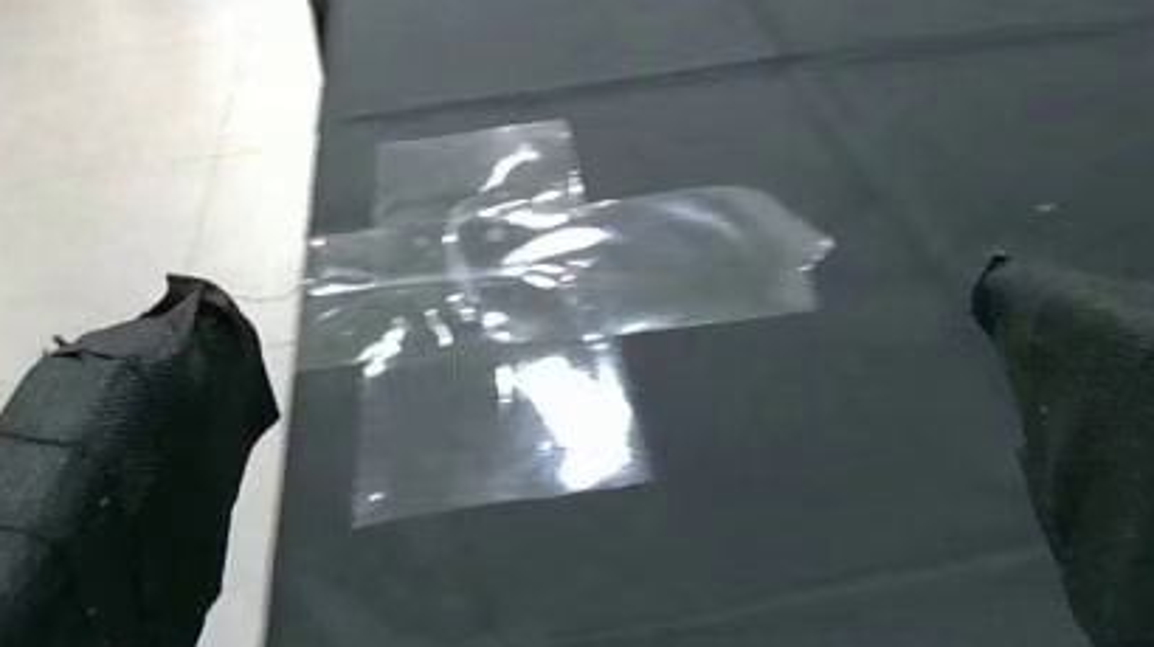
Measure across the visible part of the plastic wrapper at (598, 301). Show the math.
Actual span ≈ 12.6 cm
Opposite edges: (302, 345), (809, 270)
Apparent span = √((809 - 302)² + (345 - 270)²) = 513 px
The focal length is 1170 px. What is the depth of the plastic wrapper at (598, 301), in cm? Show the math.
Distance from the camera = focal length × actual span / apparent span = 1170 × 12.6 / 513 = 28.7 cm
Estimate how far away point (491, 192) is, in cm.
33.7
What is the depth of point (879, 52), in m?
0.393
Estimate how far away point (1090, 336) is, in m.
0.087
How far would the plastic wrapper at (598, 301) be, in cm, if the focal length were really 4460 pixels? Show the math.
Distance from the camera = focal length × actual span / apparent span = 4460 × 12.6 / 513 = 109.5 cm
